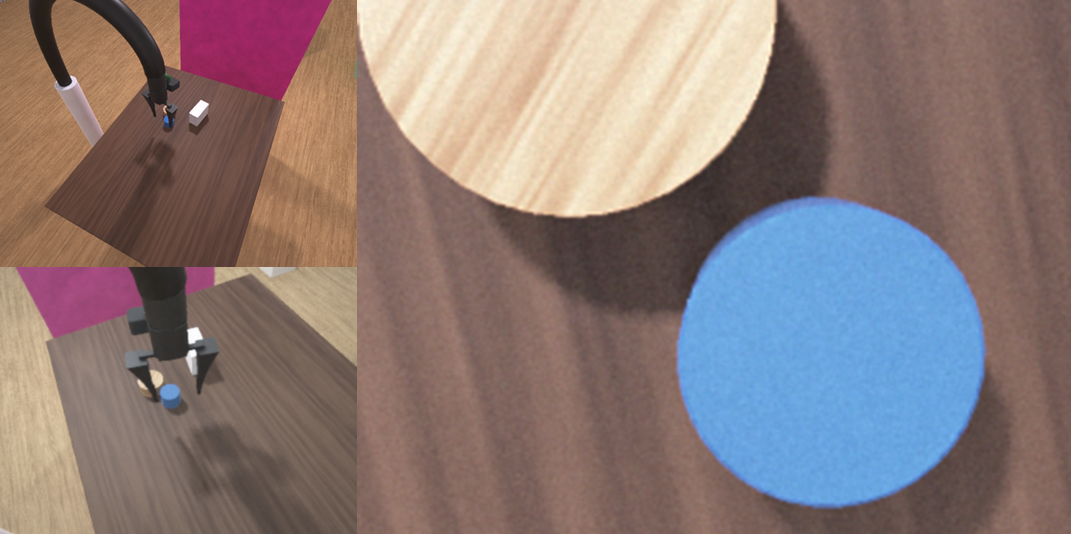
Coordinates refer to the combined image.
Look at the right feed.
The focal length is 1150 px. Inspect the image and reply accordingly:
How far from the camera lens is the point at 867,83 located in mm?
158

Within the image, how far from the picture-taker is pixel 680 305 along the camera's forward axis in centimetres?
16.1

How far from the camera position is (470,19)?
13.5 centimetres

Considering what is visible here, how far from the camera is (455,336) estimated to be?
16.2cm

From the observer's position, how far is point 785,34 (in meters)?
0.16

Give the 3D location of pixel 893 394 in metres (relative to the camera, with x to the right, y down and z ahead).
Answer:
(0.021, 0.015, 0.134)

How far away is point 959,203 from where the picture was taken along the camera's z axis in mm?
159

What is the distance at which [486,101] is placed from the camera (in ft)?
0.45

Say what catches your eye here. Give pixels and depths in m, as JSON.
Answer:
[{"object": "cylinder", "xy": [565, 1], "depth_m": 0.135}]

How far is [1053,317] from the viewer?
161mm
